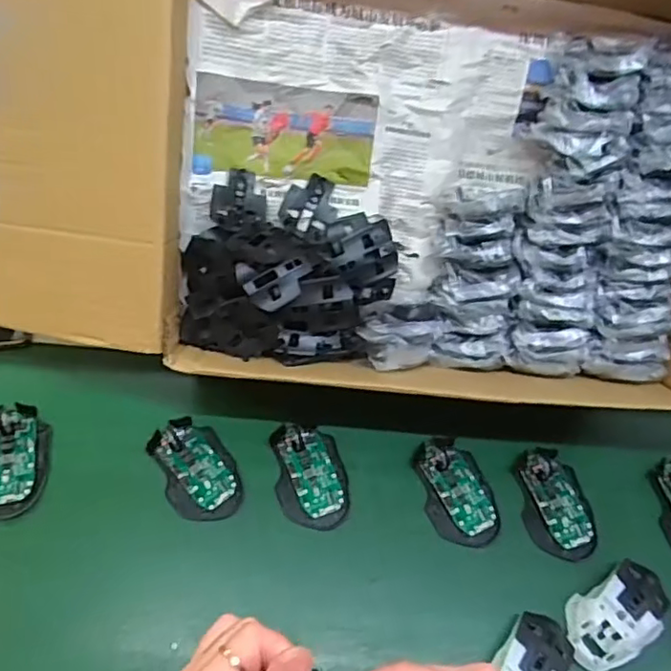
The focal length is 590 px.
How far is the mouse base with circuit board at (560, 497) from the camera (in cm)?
63.0
